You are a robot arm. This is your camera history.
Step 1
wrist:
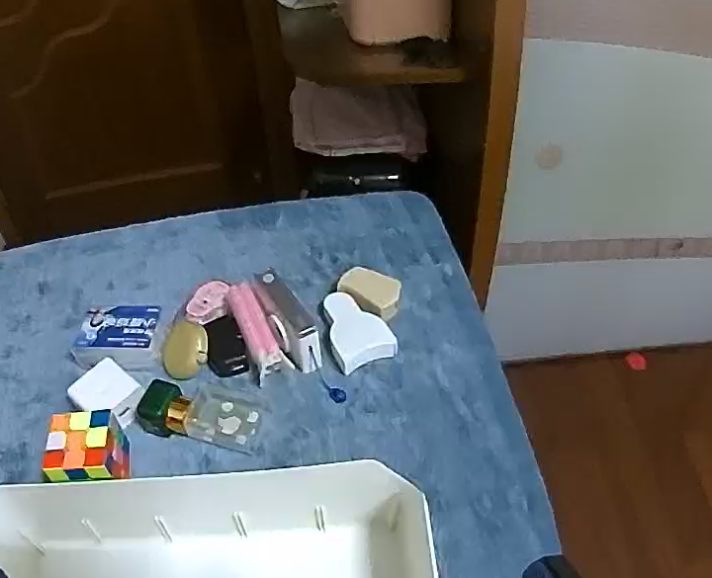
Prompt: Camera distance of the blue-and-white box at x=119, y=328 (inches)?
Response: approx. 20.5 in

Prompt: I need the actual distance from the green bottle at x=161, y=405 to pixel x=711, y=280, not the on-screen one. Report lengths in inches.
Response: approx. 48.7 in

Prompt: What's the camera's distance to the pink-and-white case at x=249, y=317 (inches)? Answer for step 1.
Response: approx. 20.8 in

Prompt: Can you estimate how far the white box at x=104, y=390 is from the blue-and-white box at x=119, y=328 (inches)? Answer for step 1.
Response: approx. 2.7 in

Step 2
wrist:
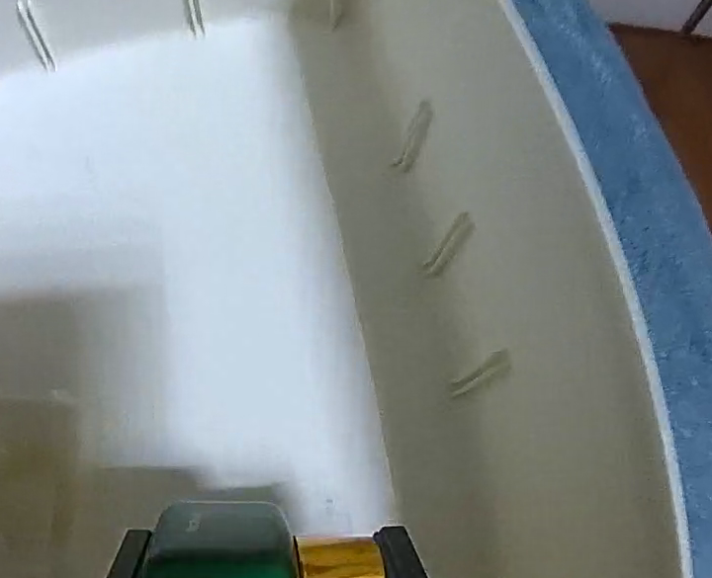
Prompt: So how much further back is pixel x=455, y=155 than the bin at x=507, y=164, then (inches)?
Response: approx. 1.0 in

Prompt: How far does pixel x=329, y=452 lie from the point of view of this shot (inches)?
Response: approx. 6.4 in

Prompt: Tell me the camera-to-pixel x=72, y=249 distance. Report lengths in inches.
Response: approx. 6.9 in

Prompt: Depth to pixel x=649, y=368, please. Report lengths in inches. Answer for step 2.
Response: approx. 3.5 in

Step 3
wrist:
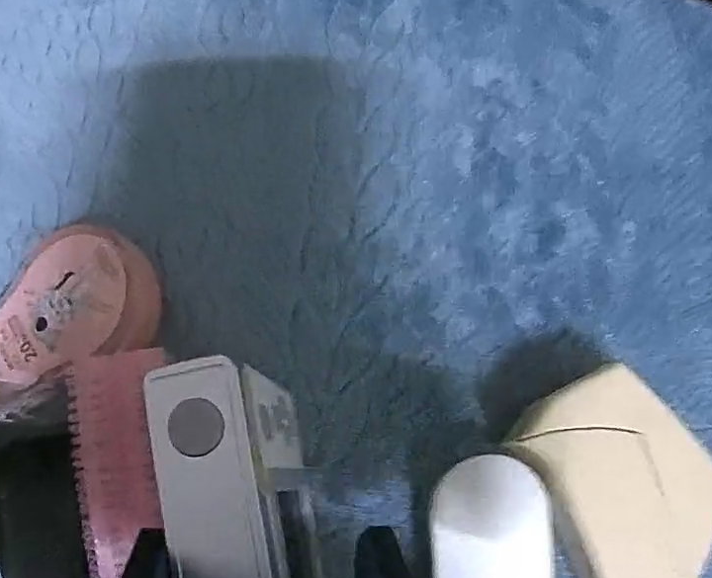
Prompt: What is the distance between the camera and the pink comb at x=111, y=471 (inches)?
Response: approx. 4.8 in

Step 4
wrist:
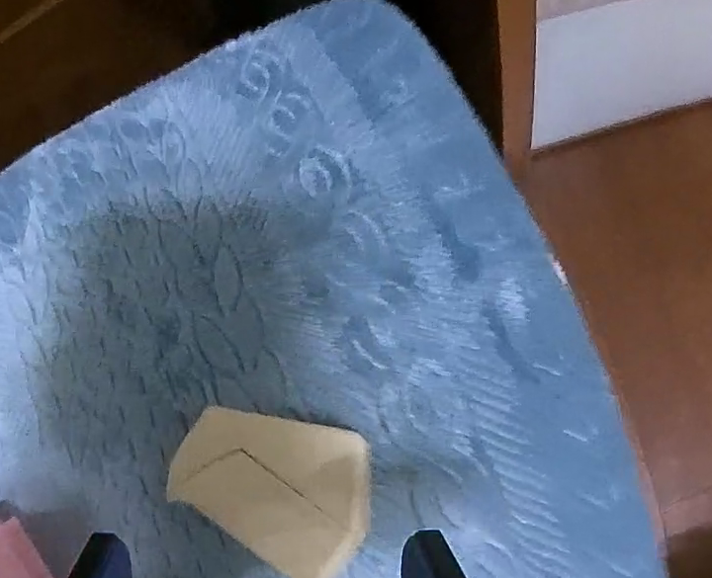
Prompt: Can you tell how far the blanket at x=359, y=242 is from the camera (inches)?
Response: approx. 7.8 in

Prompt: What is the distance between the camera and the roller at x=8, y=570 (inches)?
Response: approx. 6.7 in

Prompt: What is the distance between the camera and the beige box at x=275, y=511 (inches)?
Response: approx. 6.1 in

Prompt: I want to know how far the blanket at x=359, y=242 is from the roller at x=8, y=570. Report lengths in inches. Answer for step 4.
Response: approx. 6.5 in

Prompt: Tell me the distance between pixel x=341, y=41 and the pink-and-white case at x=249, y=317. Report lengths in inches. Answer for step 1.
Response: approx. 25.5 in

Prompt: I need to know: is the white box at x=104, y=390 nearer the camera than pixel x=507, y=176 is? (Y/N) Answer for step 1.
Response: Y

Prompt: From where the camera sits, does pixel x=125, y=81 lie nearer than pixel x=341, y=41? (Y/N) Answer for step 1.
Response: N

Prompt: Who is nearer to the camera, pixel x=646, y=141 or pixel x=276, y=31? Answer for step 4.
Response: pixel x=276, y=31

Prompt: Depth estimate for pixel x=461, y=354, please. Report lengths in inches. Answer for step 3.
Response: approx. 6.1 in

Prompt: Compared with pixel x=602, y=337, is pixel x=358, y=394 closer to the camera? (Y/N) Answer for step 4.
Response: Y

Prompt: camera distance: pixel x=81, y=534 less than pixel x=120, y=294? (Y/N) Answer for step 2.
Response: Y

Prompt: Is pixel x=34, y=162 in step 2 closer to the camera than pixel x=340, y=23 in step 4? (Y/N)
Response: Y

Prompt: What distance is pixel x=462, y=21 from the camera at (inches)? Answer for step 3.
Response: approx. 7.3 in

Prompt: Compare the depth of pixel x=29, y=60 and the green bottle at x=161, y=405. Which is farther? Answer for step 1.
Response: pixel x=29, y=60

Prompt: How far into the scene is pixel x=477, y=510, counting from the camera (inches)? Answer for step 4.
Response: approx. 6.5 in

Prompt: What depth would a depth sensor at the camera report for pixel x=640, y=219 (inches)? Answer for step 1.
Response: approx. 42.6 in

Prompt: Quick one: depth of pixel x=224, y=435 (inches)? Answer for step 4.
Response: approx. 6.5 in

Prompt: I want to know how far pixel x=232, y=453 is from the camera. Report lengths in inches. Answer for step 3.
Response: approx. 4.0 in

